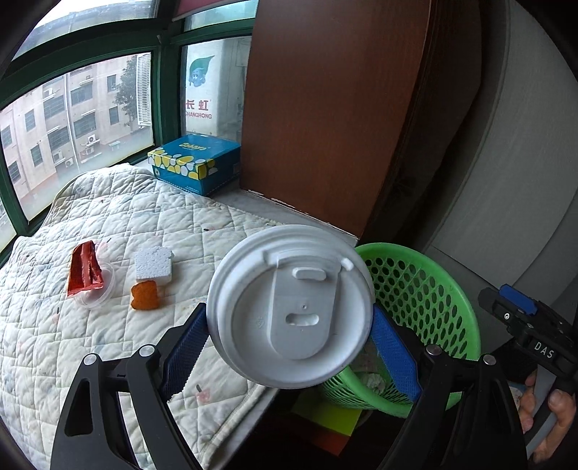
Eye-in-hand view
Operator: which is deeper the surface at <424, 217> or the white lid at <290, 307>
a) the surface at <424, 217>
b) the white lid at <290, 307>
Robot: a)
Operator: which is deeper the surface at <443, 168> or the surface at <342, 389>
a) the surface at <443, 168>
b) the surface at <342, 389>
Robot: a)
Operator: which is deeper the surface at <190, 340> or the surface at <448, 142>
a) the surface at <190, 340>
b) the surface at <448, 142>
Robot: b)
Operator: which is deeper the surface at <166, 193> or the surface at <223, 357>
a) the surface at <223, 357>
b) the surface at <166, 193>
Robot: b)
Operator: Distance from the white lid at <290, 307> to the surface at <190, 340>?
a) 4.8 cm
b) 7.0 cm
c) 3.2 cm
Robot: a)
